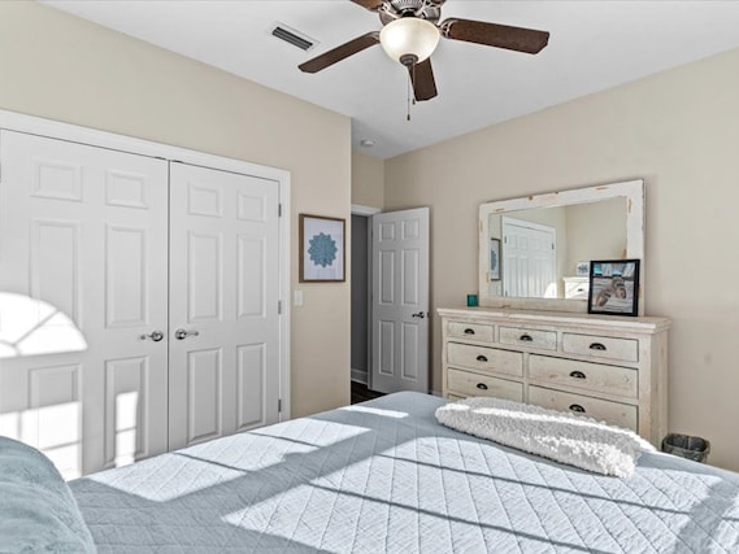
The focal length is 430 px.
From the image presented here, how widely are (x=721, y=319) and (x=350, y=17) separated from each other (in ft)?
9.35

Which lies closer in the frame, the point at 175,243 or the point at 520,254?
the point at 175,243

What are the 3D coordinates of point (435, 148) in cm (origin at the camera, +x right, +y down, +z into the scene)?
(68, -131, 435)

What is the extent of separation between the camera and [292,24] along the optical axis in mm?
2387

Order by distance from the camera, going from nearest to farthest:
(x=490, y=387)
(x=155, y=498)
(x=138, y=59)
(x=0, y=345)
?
1. (x=155, y=498)
2. (x=0, y=345)
3. (x=138, y=59)
4. (x=490, y=387)

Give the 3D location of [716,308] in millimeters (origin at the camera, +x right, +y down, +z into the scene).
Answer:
(2180, 196, 2635)

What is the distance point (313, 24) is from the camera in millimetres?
2381

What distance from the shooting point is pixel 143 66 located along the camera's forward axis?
2.61 meters

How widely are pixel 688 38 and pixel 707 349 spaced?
6.19 ft

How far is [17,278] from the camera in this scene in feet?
7.23

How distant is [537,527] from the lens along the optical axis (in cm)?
100

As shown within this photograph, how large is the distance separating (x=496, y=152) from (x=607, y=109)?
0.94 metres

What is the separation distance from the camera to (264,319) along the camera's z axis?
3165mm

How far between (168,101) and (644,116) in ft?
10.4

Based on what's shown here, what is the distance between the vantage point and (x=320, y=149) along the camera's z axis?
3.52 m

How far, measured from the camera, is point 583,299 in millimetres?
3230

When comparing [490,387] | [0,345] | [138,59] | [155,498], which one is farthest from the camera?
[490,387]

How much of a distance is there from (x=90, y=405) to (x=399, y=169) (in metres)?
3.52

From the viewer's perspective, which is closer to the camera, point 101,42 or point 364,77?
point 101,42

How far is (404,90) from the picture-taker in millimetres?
3136

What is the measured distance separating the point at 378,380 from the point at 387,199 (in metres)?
2.06

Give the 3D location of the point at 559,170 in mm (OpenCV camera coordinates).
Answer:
(1528, -856, 3411)
